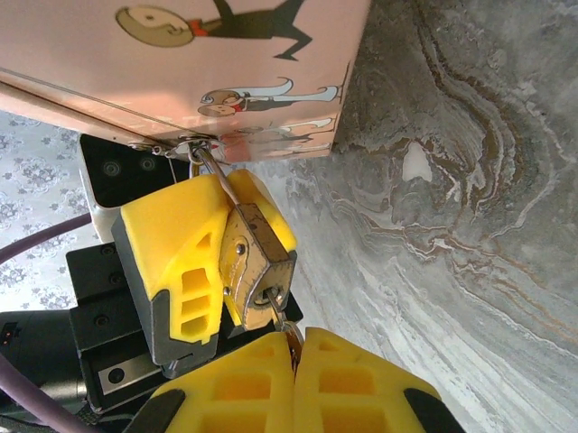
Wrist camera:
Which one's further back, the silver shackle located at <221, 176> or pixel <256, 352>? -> silver shackle located at <221, 176>
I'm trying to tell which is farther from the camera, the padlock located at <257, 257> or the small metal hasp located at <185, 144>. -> small metal hasp
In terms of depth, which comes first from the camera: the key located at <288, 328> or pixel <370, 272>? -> key located at <288, 328>
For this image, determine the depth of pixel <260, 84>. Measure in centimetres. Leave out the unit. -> 8.2
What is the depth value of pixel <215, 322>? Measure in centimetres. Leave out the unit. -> 13.4
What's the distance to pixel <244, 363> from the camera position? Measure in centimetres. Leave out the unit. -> 7.3
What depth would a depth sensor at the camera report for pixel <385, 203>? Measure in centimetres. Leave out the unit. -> 18.5
